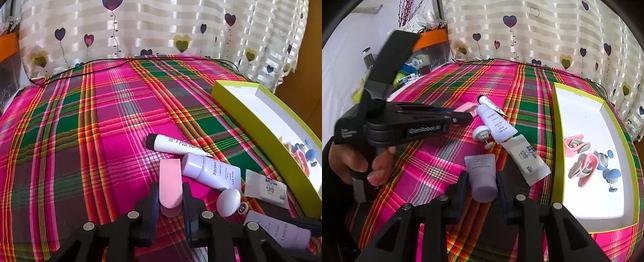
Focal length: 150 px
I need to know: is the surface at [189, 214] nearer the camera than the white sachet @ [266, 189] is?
Yes.
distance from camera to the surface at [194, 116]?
Around 21.6 cm.
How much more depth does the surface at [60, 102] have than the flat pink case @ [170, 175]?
Around 11.7 cm.
